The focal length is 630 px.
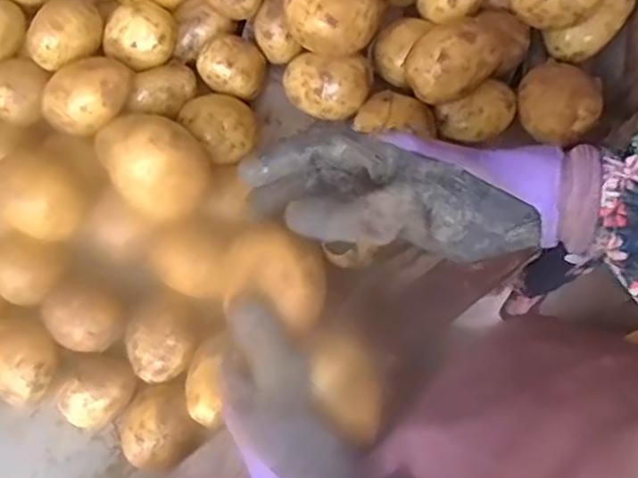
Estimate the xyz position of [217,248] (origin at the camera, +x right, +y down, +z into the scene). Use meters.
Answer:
(-0.078, 0.007, 0.481)

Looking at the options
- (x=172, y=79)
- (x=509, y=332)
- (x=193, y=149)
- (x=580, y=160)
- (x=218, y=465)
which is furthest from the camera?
(x=509, y=332)

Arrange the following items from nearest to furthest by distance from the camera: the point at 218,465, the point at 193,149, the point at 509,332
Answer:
1. the point at 218,465
2. the point at 193,149
3. the point at 509,332

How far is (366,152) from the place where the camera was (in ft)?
1.101

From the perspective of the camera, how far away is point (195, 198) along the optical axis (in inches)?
18.15

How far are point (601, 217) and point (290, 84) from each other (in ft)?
0.989

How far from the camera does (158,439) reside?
0.430 metres

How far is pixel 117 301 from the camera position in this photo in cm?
48.2

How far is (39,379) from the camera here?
1.418 ft

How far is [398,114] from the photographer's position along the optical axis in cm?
50.9

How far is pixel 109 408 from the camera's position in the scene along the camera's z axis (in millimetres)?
442

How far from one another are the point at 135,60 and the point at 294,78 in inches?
5.15

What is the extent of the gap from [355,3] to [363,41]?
29 mm

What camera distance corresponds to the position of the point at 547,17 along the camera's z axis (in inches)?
21.36

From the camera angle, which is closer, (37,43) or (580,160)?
(580,160)

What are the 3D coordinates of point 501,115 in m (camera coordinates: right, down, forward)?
(0.146, -0.099, 0.536)

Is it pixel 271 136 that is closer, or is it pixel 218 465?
pixel 218 465

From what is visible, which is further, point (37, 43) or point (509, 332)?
point (509, 332)

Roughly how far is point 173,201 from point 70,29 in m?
0.165

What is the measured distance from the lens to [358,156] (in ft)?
1.104

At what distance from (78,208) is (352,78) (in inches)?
9.40

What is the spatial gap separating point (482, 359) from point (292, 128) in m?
0.273

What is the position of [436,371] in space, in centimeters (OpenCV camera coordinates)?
(11.6, 13.2, 64.5)
